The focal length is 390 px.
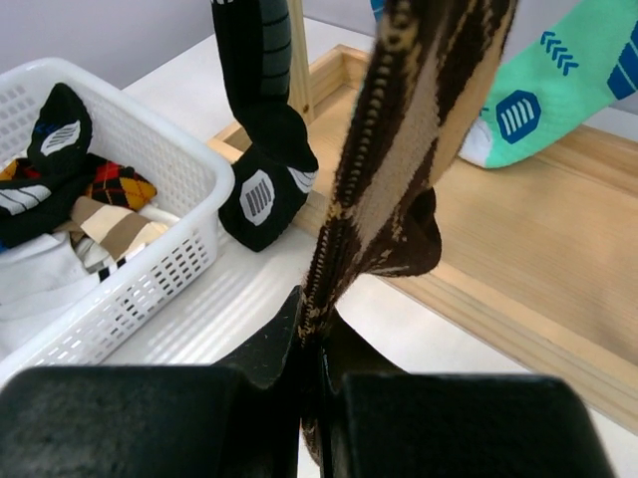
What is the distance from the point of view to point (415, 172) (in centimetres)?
7.8

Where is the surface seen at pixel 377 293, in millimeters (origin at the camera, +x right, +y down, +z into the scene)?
(52, 45, 347)

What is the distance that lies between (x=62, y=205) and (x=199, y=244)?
16.1 cm

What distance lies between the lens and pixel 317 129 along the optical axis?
1.573 feet

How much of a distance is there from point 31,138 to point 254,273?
0.32 m

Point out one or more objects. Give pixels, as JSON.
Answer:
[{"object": "white basket", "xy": [189, 214]}]

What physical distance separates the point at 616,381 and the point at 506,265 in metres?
0.12

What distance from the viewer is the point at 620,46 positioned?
319 millimetres

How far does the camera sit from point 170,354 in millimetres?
330

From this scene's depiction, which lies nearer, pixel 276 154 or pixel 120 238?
pixel 276 154

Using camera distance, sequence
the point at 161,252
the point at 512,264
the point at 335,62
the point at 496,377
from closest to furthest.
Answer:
the point at 496,377 < the point at 161,252 < the point at 512,264 < the point at 335,62

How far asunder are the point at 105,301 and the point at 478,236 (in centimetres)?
31.4

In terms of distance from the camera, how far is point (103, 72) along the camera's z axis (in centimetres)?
62.4

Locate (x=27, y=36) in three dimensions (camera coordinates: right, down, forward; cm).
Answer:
(-39.8, -28.2, 52.8)

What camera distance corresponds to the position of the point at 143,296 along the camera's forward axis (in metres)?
0.31

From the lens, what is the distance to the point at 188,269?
34.1cm

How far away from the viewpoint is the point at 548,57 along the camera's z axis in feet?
1.17

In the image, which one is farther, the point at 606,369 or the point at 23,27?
the point at 23,27
